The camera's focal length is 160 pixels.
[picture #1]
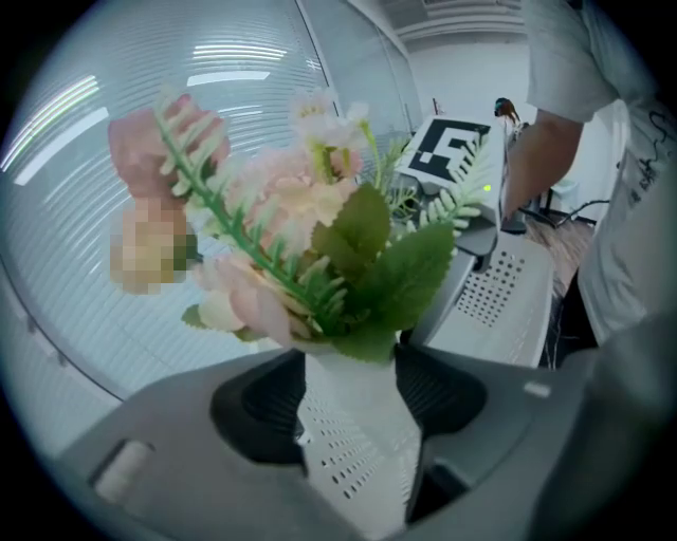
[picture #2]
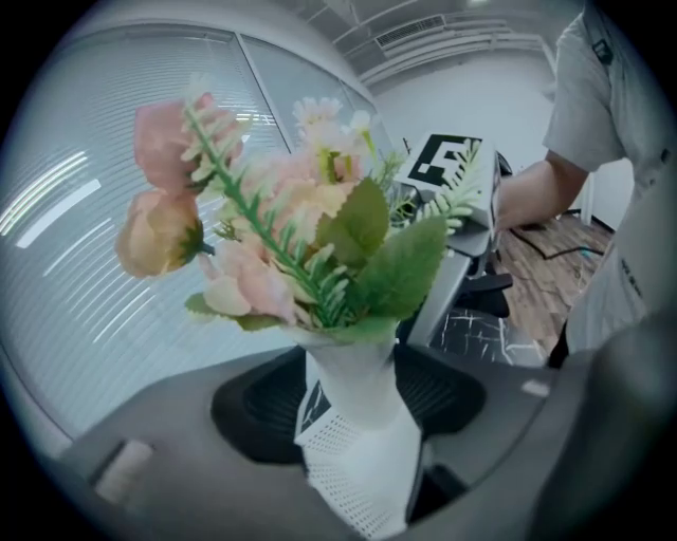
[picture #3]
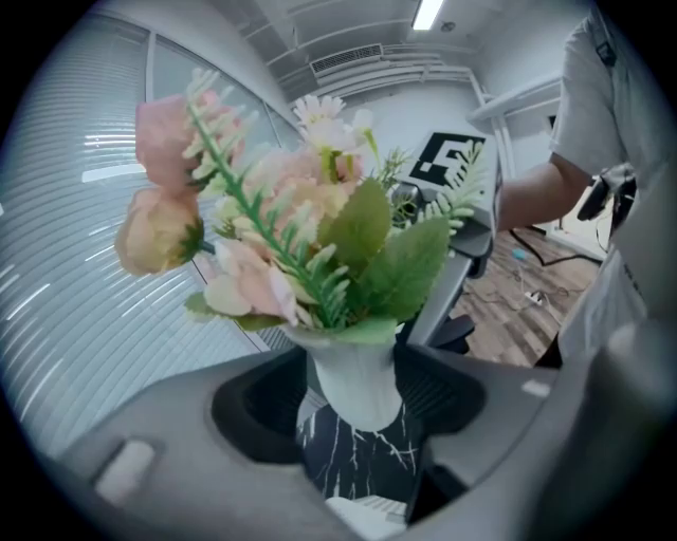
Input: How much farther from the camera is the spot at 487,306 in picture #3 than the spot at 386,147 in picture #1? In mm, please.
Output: 290 mm
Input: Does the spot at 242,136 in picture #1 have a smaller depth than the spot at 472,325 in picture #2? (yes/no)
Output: yes
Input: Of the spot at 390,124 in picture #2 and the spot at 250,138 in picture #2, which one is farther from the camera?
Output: the spot at 390,124 in picture #2
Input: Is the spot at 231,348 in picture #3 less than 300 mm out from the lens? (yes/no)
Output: no
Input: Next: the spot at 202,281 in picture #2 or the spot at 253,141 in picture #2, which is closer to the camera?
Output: the spot at 202,281 in picture #2
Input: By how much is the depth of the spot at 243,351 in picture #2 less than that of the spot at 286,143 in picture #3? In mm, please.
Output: 852 mm
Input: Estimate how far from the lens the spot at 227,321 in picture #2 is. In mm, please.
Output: roughly 364 mm
